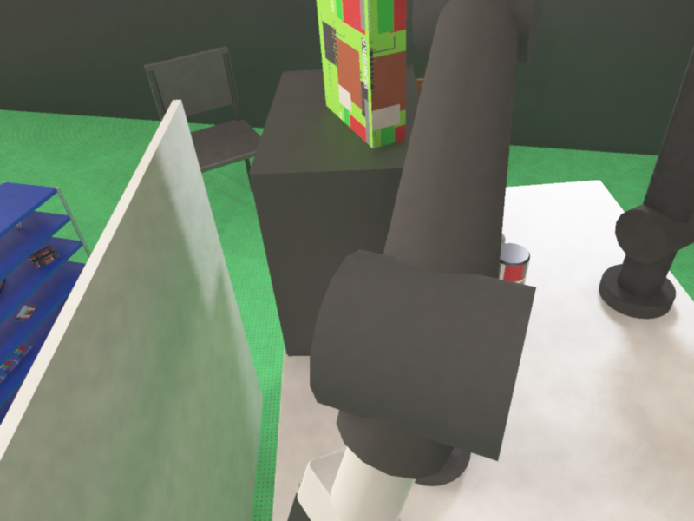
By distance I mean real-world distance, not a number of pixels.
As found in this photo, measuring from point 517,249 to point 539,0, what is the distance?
0.64 m

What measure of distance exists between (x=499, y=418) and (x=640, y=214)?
84.3 cm

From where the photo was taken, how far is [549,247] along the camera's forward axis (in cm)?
125.9

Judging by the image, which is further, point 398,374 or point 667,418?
point 667,418

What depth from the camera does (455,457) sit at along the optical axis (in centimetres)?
83.1

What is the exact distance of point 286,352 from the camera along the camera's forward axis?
3.458 feet

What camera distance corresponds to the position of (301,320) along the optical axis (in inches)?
38.94

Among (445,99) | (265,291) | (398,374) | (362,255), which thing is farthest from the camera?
(265,291)

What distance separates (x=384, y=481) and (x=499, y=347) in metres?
0.13

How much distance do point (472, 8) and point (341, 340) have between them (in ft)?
1.12

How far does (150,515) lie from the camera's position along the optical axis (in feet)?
3.07

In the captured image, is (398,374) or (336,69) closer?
(398,374)

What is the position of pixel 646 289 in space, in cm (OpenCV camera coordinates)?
(59.3, 5.8, 105.4)

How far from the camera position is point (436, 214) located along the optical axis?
34.9cm

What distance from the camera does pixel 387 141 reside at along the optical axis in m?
0.83

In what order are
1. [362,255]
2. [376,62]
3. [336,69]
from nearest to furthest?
[362,255] → [376,62] → [336,69]

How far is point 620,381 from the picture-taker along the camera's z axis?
37.77 inches

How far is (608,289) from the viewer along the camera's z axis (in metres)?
1.09

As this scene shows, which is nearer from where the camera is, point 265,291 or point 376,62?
point 376,62

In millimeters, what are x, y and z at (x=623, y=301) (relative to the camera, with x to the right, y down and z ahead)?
(552, 82, 1065)

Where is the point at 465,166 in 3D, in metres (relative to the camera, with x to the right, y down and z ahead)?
(0.082, -0.065, 0.370)

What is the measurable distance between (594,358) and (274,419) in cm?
129.2

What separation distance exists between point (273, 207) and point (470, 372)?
59.4 cm
